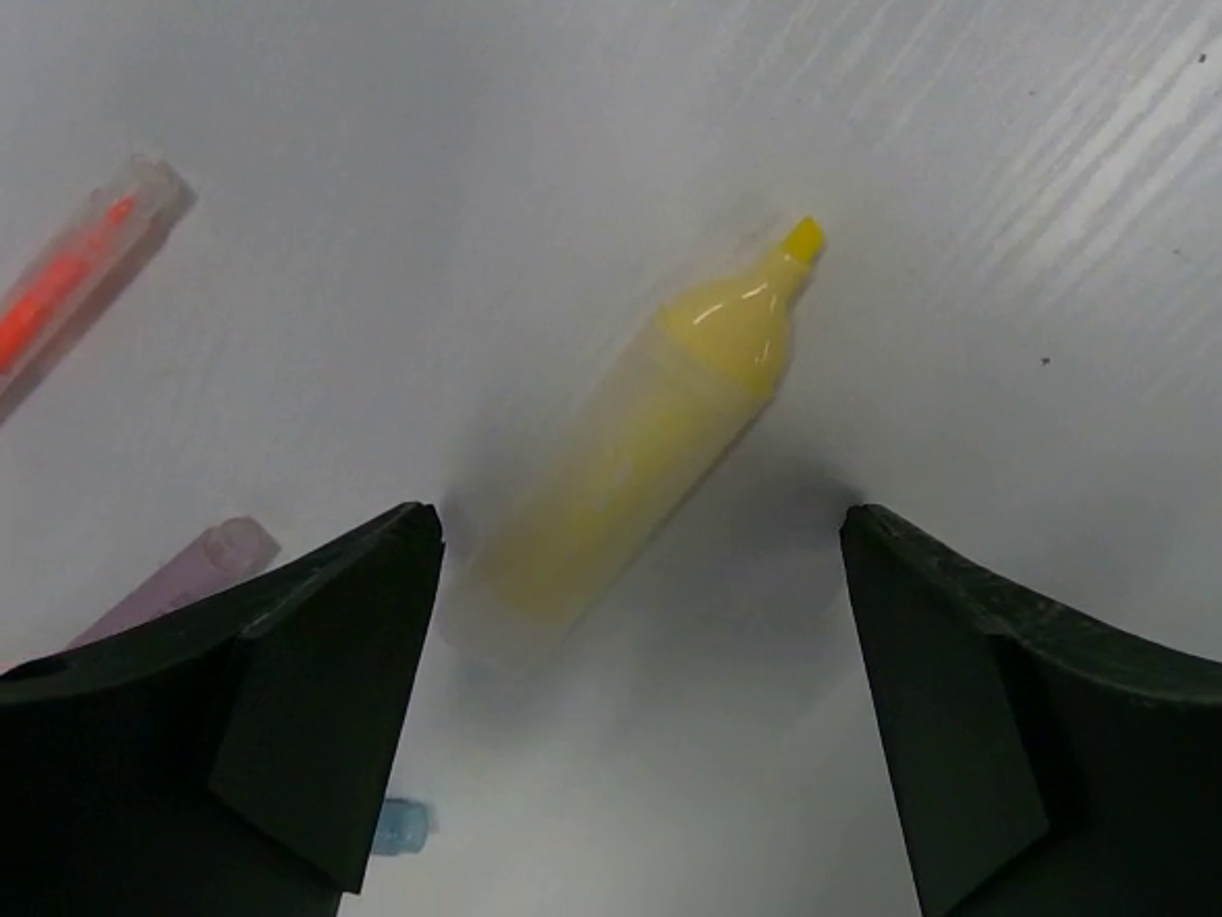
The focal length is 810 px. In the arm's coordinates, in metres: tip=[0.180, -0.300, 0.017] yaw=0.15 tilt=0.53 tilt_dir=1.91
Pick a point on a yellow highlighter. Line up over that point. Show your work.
Yellow highlighter: pixel (644, 440)
Spot straight below the gripper: (638, 519)
Offset right in the picture ≈ 0.003 m
Offset up in the picture ≈ 0.017 m
Picture right, in the arm's axes = (cos(yaw), sin(yaw)) = (cos(0.15), sin(0.15)) = (0.989, 0.149)
Picture up, in the arm's axes = (-sin(yaw), cos(yaw)) = (-0.149, 0.989)
Move = offset right * picture right + offset up * picture up = 0.003 * (0.989, 0.149) + 0.017 * (-0.149, 0.989) = (0.000, 0.017) m
Target = tip + move = (0.180, -0.300) + (0.000, 0.017) = (0.180, -0.283) m
Distance to move = sqrt(0.000^2 + 0.017^2) = 0.017 m
Lined up to begin with (within 0.02 m)? 0.017 < 0.02, so yes
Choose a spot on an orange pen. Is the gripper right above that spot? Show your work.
Orange pen: pixel (84, 274)
Spot straight below the gripper: (638, 519)
Offset right in the picture ≈ -0.100 m
Offset up in the picture ≈ 0.043 m
Picture right, in the arm's axes = (cos(yaw), sin(yaw)) = (cos(0.15), sin(0.15)) = (0.989, 0.149)
Picture up, in the arm's axes = (-sin(yaw), cos(yaw)) = (-0.149, 0.989)
Move = offset right * picture right + offset up * picture up = -0.100 * (0.989, 0.149) + 0.043 * (-0.149, 0.989) = (-0.105, 0.028) m
Target = tip + move = (0.180, -0.300) + (-0.105, 0.028) = (0.075, -0.272) m
Distance to move = sqrt((-0.105)^2 + 0.028^2) = 0.109 m
Lined up (within 0.02 m)? 0.109 >= 0.02, so no
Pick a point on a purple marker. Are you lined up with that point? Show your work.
Purple marker: pixel (177, 575)
Spot straight below the gripper: (638, 519)
Offset right in the picture ≈ -0.096 m
Offset up in the picture ≈ -0.018 m
Picture right, in the arm's axes = (cos(yaw), sin(yaw)) = (cos(0.15), sin(0.15)) = (0.989, 0.149)
Picture up, in the arm's axes = (-sin(yaw), cos(yaw)) = (-0.149, 0.989)
Move = offset right * picture right + offset up * picture up = -0.096 * (0.989, 0.149) + (-0.018) * (-0.149, 0.989) = (-0.092, -0.032) m
Target = tip + move = (0.180, -0.300) + (-0.092, -0.032) = (0.088, -0.332) m
Distance to move = sqrt((-0.092)^2 + (-0.032)^2) = 0.097 m
Lined up (within 0.02 m)? 0.097 >= 0.02, so no
